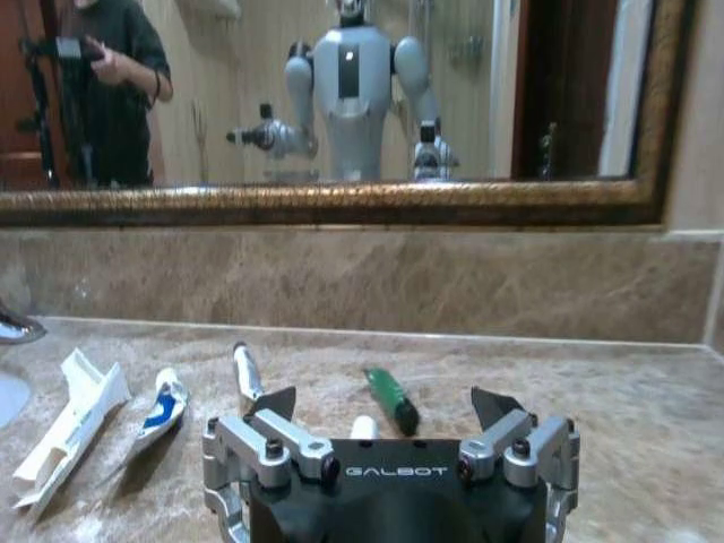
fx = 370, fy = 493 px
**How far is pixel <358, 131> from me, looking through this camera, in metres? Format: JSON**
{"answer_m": 1.136}

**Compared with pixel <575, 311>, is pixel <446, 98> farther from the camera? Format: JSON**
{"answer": true}

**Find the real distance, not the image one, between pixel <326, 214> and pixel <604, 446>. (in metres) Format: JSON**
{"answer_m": 0.348}

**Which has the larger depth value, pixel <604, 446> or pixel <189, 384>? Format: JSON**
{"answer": "pixel <189, 384>"}

